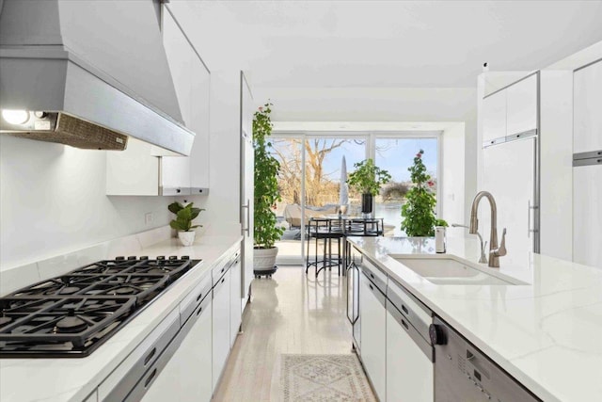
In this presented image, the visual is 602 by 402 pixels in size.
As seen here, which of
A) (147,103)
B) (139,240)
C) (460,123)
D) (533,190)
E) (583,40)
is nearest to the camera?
(147,103)

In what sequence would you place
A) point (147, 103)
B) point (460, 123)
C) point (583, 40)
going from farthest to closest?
point (460, 123), point (583, 40), point (147, 103)

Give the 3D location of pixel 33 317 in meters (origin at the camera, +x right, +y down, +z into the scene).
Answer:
(-0.76, 0.33, 1.11)

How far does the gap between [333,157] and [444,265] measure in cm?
492

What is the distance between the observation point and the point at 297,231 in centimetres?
696

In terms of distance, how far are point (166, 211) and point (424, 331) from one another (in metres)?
2.56

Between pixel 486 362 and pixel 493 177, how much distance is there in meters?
3.82

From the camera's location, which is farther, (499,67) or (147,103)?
(499,67)

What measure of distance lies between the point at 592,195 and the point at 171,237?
362cm

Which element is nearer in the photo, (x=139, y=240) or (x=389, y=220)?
(x=139, y=240)

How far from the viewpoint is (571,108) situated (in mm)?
3553

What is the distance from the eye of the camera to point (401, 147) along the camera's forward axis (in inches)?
277

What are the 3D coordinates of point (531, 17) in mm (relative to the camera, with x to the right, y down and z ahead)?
(2335, -1855, 3947)

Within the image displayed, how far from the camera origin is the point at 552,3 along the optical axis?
12.3 feet

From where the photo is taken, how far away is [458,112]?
20.0 feet

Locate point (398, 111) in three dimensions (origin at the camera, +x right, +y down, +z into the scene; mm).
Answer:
(1517, -1392, 6082)

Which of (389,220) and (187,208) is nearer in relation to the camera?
(187,208)

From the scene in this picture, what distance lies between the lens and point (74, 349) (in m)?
0.92

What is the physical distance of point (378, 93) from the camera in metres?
6.02

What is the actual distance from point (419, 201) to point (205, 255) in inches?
132

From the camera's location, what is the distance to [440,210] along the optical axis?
6.94 metres

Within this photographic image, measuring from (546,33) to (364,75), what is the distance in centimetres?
208

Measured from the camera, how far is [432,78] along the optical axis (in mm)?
5297
